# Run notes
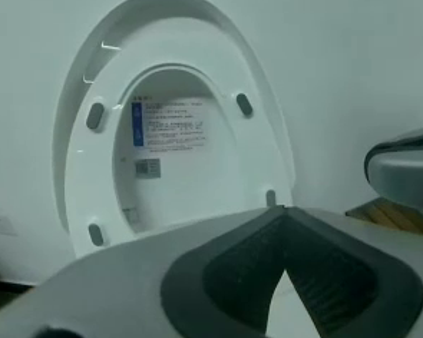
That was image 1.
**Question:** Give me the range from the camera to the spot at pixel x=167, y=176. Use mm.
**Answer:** about 448 millimetres

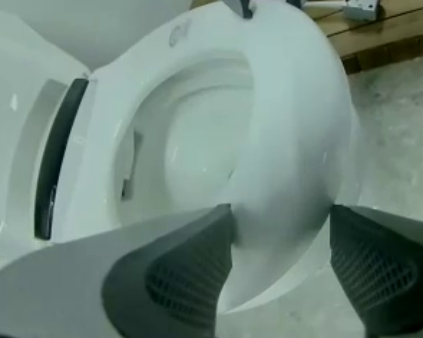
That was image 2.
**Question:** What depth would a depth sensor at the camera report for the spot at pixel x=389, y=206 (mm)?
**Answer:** about 411 millimetres

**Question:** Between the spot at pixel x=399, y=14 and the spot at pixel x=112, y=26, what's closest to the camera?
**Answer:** the spot at pixel x=399, y=14

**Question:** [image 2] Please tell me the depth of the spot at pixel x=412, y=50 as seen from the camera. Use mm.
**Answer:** about 329 millimetres

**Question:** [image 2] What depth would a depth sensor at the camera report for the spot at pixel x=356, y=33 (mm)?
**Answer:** about 395 millimetres

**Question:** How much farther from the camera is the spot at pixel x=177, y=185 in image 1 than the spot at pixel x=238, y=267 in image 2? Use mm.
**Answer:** 343 millimetres

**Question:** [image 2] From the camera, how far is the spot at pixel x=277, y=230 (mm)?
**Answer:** about 104 millimetres

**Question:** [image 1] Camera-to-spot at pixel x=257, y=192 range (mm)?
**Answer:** about 397 millimetres

